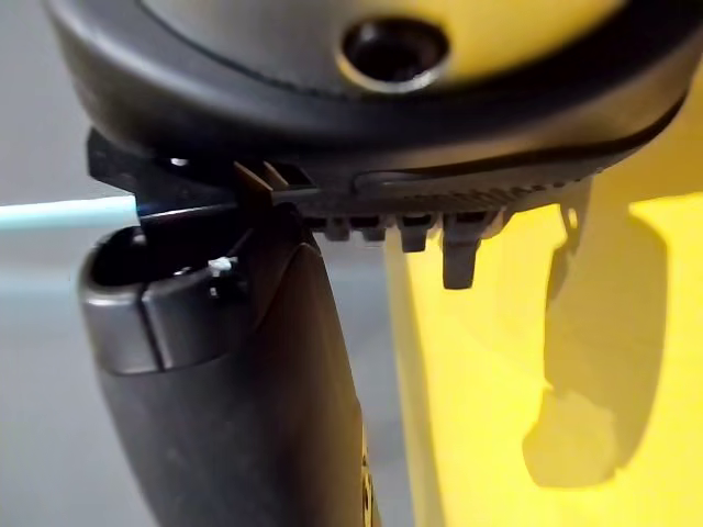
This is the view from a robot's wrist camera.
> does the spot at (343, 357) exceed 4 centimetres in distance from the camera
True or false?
true
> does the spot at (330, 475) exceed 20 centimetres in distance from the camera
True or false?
false
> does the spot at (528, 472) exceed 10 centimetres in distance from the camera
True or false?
true
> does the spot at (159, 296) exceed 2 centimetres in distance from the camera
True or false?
true
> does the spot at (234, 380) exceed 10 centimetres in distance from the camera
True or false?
false
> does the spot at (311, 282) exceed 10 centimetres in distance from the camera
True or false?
false
